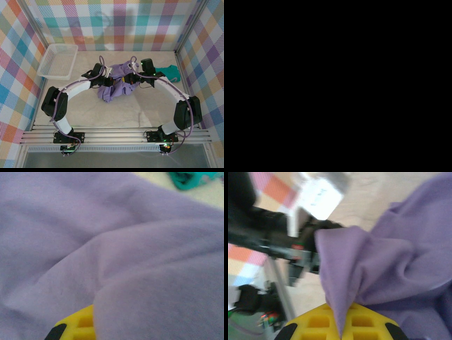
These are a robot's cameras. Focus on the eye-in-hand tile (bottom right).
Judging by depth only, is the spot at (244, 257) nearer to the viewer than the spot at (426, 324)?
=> no
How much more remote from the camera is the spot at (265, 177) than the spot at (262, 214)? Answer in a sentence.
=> The spot at (265, 177) is farther by 39.8 cm.
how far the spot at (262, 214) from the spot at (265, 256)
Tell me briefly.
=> Somewhere around 64.3 cm.
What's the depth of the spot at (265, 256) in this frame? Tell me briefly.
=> 73.4 cm, roughly.
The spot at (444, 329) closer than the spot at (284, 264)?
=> yes
